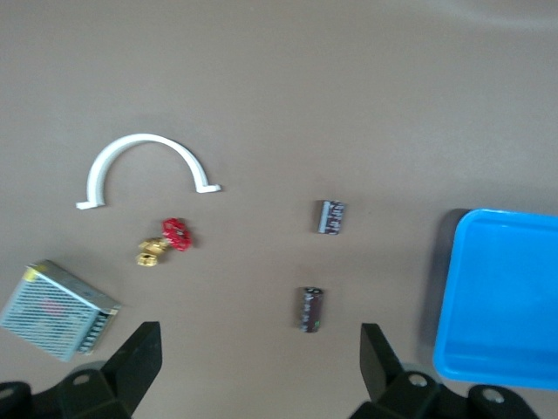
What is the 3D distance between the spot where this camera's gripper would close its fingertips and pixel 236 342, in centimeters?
39.3

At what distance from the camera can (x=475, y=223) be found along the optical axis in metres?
0.513

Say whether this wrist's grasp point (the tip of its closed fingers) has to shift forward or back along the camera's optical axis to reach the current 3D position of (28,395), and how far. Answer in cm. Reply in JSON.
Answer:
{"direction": "back", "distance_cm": 6.5}

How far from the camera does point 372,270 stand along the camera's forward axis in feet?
1.703

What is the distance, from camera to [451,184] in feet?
1.663

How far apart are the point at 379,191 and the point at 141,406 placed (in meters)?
0.504

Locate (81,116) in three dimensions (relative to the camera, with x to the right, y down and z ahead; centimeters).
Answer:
(-28.8, -13.9, 48.2)

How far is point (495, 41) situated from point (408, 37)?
12.8 centimetres

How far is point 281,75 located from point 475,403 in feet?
1.526

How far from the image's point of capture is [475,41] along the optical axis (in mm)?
484

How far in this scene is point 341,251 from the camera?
20.26 inches

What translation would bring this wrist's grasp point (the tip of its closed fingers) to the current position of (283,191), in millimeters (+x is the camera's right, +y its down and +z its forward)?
(13, -94, 337)

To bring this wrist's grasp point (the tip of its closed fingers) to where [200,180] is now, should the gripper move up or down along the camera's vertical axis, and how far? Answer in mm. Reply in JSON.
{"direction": "up", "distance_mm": 109}

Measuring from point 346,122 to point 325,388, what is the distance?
0.416m

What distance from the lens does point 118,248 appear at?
505 mm

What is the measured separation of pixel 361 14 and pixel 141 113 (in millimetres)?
344

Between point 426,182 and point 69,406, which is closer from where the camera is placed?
point 69,406

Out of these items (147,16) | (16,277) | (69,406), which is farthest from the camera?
(16,277)

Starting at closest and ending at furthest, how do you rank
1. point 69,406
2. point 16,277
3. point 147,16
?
point 69,406 < point 147,16 < point 16,277

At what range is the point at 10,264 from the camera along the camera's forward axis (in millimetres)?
504

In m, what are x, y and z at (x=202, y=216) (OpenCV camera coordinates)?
(-0.118, 0.004, 0.503)

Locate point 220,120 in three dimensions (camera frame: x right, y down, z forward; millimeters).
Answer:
(-89, -134, 487)

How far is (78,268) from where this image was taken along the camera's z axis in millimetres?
507

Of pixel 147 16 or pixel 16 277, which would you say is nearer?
pixel 147 16

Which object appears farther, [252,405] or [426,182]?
[252,405]

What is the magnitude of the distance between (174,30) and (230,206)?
0.849 ft

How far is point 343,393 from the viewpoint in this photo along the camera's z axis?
541 millimetres
